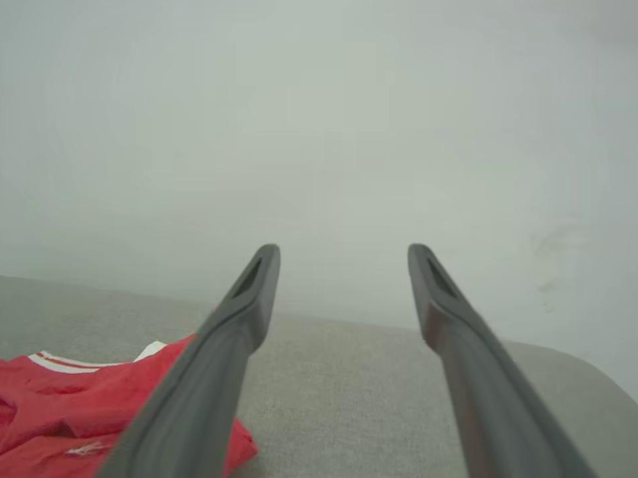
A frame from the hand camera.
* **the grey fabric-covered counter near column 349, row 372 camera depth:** 35.7 centimetres
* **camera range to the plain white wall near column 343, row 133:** 57.2 centimetres
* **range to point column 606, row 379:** 38.4 centimetres
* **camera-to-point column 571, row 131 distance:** 50.4 centimetres
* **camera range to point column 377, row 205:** 59.8 centimetres
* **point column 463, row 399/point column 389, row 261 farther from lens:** point column 389, row 261
